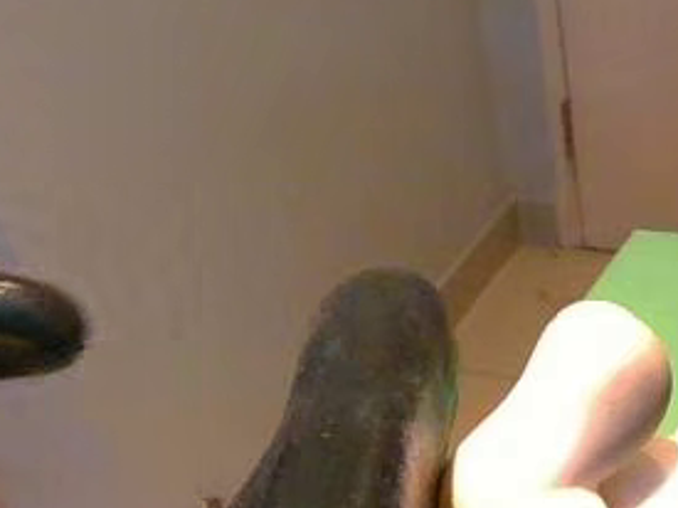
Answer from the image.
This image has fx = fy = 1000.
the point at (109,198) depth = 980 millimeters
the point at (35,302) depth = 173 millimeters
the point at (55,225) depth = 943 millimeters
the point at (45,311) depth = 172 millimeters
